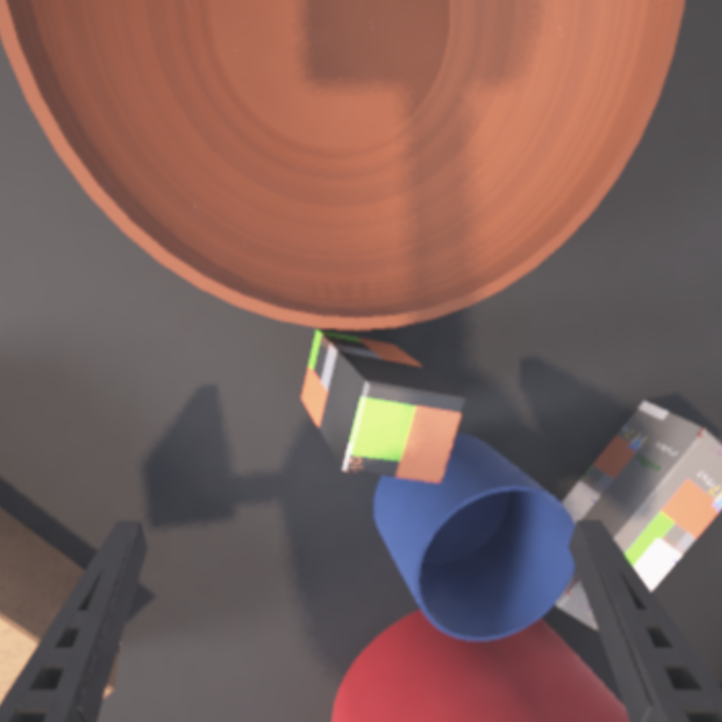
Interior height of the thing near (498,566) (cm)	4.1cm
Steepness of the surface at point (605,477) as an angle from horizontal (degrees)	90°
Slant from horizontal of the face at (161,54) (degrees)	29°
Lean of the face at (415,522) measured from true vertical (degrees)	1°
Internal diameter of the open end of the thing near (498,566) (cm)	5.1cm
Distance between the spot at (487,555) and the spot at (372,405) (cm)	11.1cm
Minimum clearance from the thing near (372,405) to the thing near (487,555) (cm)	1.8cm
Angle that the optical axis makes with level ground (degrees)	69°
